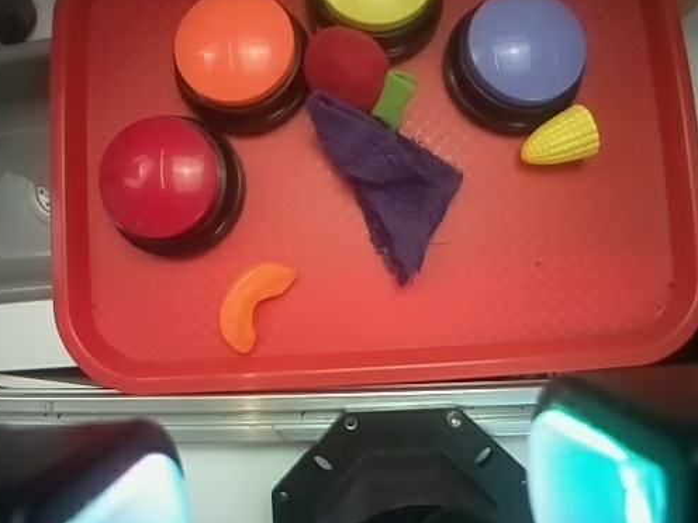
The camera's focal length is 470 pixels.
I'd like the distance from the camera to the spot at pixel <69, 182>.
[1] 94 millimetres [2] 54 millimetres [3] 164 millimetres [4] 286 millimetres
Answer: [4] 286 millimetres
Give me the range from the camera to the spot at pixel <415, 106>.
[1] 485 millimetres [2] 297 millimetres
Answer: [2] 297 millimetres
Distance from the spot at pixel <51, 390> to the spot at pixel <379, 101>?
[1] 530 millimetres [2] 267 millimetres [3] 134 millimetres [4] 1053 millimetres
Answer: [2] 267 millimetres
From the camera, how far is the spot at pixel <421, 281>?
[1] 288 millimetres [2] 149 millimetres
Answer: [1] 288 millimetres
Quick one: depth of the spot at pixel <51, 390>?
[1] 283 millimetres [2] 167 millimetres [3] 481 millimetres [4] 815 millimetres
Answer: [1] 283 millimetres
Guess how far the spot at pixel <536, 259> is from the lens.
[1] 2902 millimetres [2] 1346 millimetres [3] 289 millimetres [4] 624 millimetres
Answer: [3] 289 millimetres
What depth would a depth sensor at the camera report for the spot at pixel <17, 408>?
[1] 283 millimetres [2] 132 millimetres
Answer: [1] 283 millimetres
